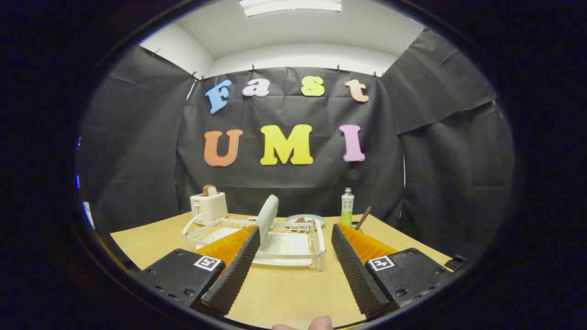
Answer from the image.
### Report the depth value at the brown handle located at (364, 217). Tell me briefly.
Around 41.3 cm.

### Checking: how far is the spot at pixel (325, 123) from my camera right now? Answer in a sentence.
It's about 104.0 cm away.

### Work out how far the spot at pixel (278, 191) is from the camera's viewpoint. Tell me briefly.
About 98.0 cm.

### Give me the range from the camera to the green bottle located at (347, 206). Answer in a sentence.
It's roughly 65.7 cm from the lens.

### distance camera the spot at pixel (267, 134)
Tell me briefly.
Looks like 101.2 cm.

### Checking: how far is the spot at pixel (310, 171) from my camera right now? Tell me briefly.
Roughly 100.0 cm.

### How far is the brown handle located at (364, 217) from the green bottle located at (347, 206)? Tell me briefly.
~24.8 cm

